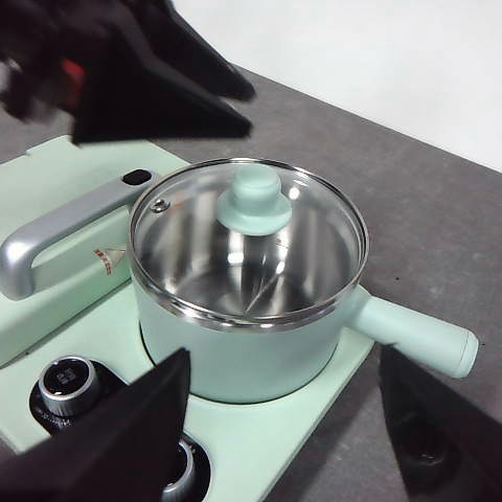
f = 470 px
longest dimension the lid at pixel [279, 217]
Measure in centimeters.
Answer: 15.4 centimeters
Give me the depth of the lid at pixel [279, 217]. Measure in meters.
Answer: 0.297 meters
